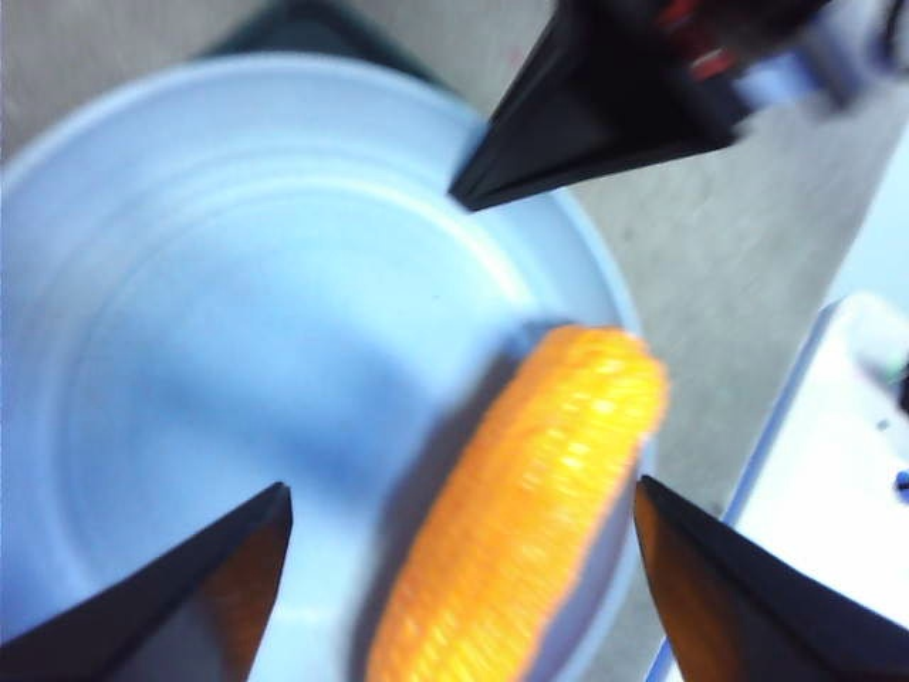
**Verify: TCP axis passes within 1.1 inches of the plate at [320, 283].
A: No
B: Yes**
A

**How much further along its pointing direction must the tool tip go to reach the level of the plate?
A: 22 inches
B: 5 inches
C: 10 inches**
B

